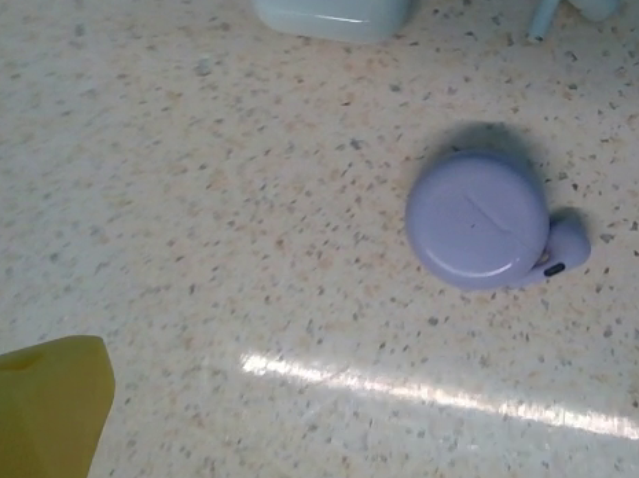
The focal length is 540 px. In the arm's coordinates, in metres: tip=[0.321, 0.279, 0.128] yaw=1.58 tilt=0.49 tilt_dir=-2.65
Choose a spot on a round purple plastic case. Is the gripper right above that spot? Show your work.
Round purple plastic case: at (480, 220)
Where the gripper would land: (442, 257)
Error right in the image ≈ 0.012 m
Error up in the image ≈ 0.013 m
Image right, in the arm's axes = (cos(yaw), sin(yaw)) = (cos(1.58), sin(1.58)) = (-0.009, 1.000)
Image up, in the arm's axes = (-sin(yaw), cos(yaw)) = (-1.000, -0.009)
Move = error right · image right + error up · image up = 0.012 · (-0.009, 1.000) + 0.013 · (-1.000, -0.009) = (-0.013, 0.012) m
New position = tip + move = (0.321, 0.279) + (-0.013, 0.012) = (0.308, 0.291) m
Length of the move = √((-0.013)² + 0.012²) = 0.018 m
Lined up (within 0.02 m)? 0.018 < 0.02, so yes
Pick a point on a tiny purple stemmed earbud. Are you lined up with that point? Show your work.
Tiny purple stemmed earbud: at (566, 245)
Where the gripper would land: (442, 257)
Error right in the image ≈ 0.041 m
Error up in the image ≈ 0.004 m
Image right, in the arm's axes = (cos(yaw), sin(yaw)) = (cos(1.58), sin(1.58)) = (-0.009, 1.000)
Image up, in the arm's axes = (-sin(yaw), cos(yaw)) = (-1.000, -0.009)
Move = error right · image right + error up · image up = 0.041 · (-0.009, 1.000) + 0.004 · (-1.000, -0.009) = (-0.004, 0.041) m
New position = tip + move = (0.321, 0.279) + (-0.004, 0.041) = (0.317, 0.320) m
Length of the move = √((-0.004)² + 0.041²) = 0.041 m
Lined up (within 0.02 m)? 0.041 ≥ 0.02, so no
